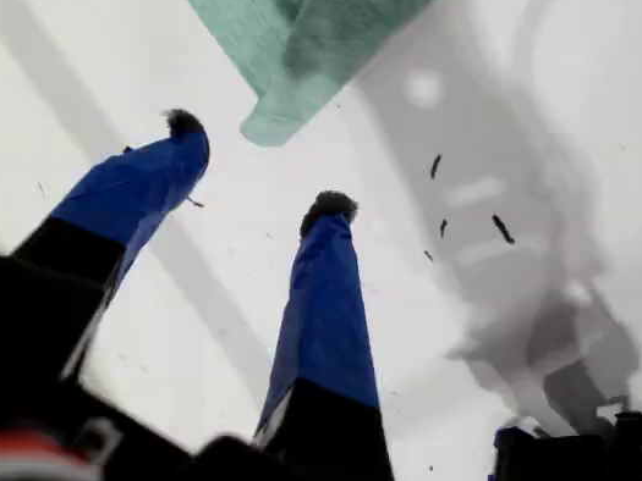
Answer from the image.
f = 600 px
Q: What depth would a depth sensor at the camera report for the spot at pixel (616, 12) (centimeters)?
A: 21.4 centimeters.
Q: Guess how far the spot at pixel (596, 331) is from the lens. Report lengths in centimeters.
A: 28.1 centimeters.
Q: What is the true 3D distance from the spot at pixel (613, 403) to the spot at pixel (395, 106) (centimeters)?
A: 18.0 centimeters.
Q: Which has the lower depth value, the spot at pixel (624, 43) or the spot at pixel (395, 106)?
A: The spot at pixel (624, 43).
